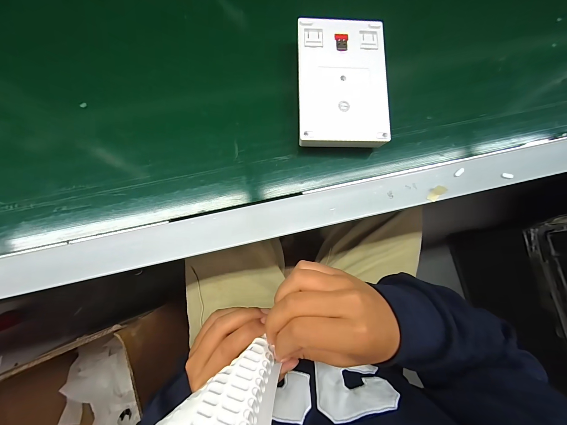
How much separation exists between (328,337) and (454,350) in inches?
5.53

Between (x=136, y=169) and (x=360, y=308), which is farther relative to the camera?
(x=136, y=169)

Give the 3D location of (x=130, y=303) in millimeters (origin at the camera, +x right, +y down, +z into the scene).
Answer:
(-700, 414, 1097)

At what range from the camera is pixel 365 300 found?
6.81 inches

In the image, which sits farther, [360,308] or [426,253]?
[426,253]

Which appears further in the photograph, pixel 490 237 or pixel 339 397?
pixel 490 237

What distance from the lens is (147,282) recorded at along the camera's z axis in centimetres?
114.1

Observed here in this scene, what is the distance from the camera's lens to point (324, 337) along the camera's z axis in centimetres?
15.4

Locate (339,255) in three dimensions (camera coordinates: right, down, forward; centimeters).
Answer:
(11.5, 8.8, 49.2)

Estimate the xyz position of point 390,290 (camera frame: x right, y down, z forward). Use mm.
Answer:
(119, 86, 265)

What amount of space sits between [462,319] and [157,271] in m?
1.24

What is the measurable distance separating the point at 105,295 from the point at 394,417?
119.2cm

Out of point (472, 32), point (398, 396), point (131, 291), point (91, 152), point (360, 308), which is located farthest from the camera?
point (131, 291)

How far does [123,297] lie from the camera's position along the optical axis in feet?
3.53

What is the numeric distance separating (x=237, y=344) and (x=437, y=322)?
0.18 meters

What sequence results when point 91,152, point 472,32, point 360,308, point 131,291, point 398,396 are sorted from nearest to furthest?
point 360,308, point 398,396, point 472,32, point 91,152, point 131,291

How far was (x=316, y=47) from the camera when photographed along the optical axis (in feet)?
0.88

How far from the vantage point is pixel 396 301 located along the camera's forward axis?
258mm

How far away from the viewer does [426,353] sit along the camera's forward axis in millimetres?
223

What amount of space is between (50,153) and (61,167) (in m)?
0.08

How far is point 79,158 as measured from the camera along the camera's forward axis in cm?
97.2

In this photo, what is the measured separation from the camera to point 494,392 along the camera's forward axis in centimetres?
20.9

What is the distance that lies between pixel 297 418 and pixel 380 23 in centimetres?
41.6
